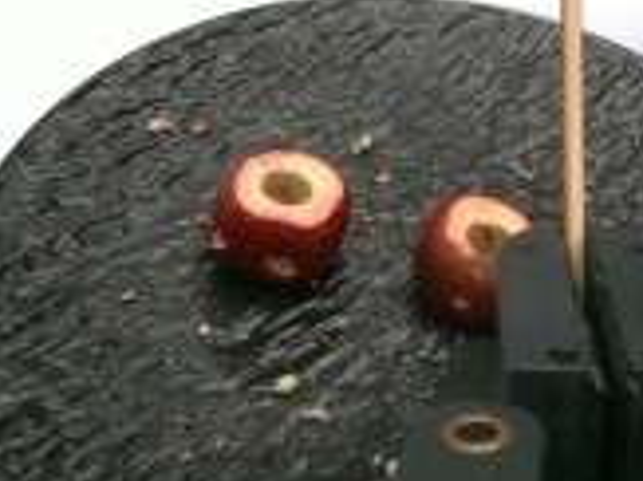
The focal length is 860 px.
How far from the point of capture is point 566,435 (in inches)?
2.76

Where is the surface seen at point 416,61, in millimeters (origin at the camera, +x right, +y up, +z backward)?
(28, 53, -251)

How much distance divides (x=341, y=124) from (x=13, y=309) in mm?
96

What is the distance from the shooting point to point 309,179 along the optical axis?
0.199 m

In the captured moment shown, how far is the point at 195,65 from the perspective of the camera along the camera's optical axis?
0.237 meters

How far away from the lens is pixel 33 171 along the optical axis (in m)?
0.206

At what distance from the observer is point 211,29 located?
0.244 metres

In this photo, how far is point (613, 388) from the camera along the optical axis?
7.1 cm

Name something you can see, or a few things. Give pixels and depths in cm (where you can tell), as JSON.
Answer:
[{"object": "dark round plate", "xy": [143, 427], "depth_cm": 17.1}, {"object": "thin wooden skewer", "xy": [570, 92]}]

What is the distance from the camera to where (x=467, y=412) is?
6.8 cm

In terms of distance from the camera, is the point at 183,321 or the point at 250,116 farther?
the point at 250,116

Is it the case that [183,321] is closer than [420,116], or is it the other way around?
[183,321]

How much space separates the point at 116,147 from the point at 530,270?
0.490ft

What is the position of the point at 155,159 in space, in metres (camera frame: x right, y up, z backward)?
(-0.038, 0.019, -0.218)

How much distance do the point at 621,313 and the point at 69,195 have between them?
0.510ft

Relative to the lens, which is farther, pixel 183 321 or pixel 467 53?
pixel 467 53

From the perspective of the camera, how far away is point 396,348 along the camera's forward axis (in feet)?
0.628
